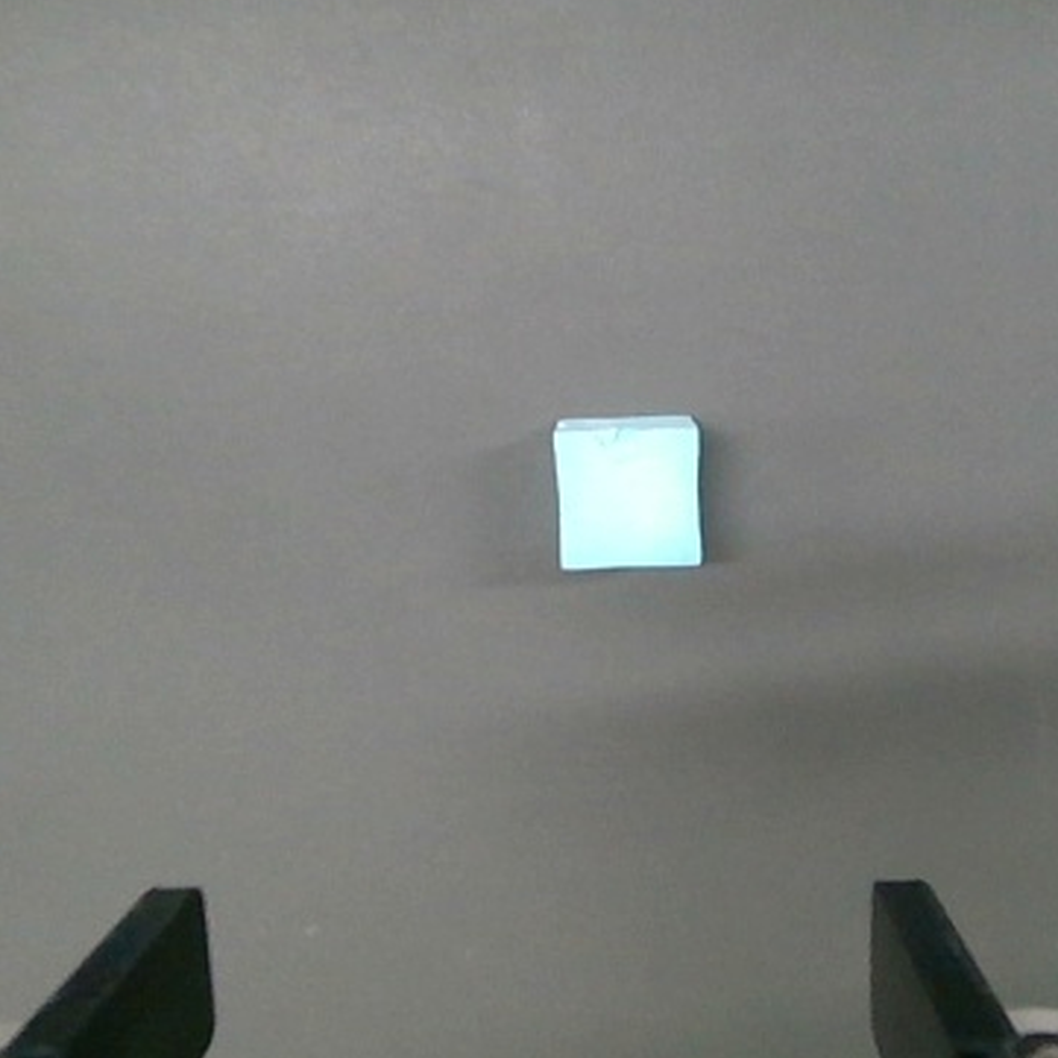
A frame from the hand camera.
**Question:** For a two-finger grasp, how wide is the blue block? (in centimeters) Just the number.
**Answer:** 5.7

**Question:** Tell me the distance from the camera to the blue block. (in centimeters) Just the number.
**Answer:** 48.3

